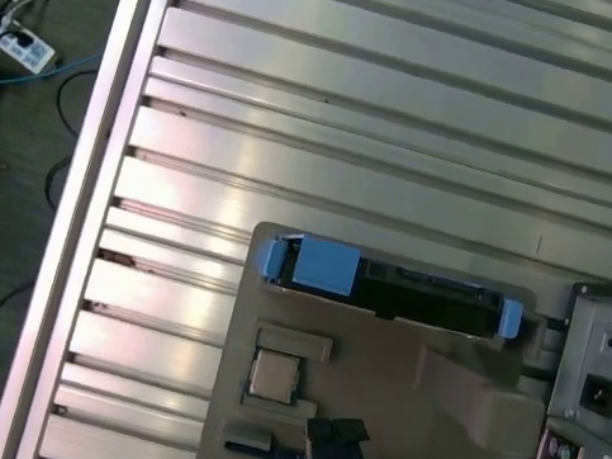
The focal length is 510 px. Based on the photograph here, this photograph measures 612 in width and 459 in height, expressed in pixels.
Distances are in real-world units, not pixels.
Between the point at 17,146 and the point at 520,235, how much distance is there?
121.4 centimetres

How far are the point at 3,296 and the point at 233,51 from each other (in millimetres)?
1084

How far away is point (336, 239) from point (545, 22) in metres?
0.239

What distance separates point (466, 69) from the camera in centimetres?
39.5

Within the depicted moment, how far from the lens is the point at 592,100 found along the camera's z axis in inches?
15.61

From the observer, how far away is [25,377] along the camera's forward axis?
36.3 cm

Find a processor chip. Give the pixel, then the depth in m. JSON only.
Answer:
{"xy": [274, 374], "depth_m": 0.354}

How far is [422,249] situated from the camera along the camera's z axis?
1.254ft

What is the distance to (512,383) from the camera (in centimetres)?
37.1

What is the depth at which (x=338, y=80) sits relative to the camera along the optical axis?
39.1 cm

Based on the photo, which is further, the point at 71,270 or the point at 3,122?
the point at 3,122

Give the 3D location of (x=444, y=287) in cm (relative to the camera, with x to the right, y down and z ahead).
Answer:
(6.2, 2.6, 22.5)

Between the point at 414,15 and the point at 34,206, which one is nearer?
the point at 414,15

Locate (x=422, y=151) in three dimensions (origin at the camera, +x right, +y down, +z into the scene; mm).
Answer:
(90, -60, 391)

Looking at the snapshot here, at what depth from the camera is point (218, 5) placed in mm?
392

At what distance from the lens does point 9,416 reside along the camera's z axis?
14.17 inches

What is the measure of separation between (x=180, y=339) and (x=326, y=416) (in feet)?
0.400

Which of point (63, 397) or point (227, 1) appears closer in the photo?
point (63, 397)
